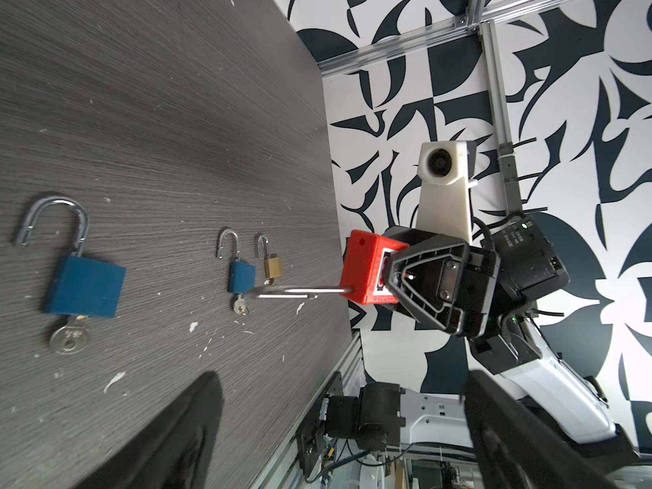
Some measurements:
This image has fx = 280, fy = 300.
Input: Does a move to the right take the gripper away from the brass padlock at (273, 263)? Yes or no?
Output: Yes.
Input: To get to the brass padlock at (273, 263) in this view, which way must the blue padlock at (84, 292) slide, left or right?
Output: Right.
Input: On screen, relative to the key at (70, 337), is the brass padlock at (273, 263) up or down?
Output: Up.
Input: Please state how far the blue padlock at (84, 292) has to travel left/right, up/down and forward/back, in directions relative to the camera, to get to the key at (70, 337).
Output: Left: 0.4 centimeters; down: 2.6 centimeters; back: 0.5 centimeters.
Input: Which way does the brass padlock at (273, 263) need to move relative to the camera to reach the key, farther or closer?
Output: Closer.
